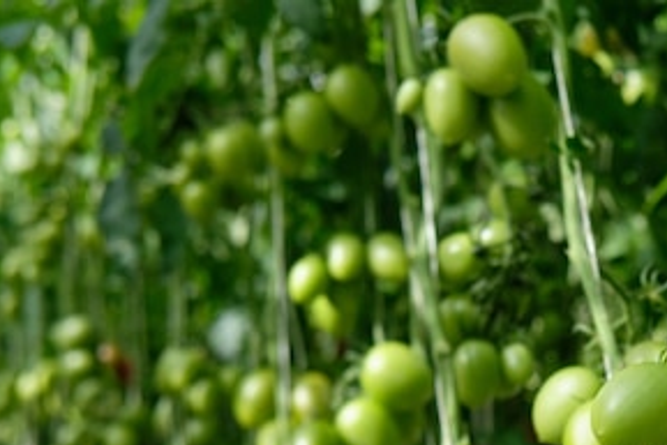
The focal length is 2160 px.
(1) What's the z-distance of the tomato cluster @ column 485, row 91 from the camera?
Solution: 133 cm
(2) is the camera less than 190 cm away from the spot at column 455, row 116
Solution: Yes
(3) Find the distance between the spot at column 492, row 376 and the camera.
Solution: 144 cm
(4) Are the camera and the spot at column 386, row 434 separated by more than 76 cm?
Solution: Yes
(5) How far is the spot at column 481, row 109 located from the spot at column 386, row 434?
Solution: 23 cm
(6) What distance separates the spot at column 481, row 109 from the camera?
Solution: 136 cm
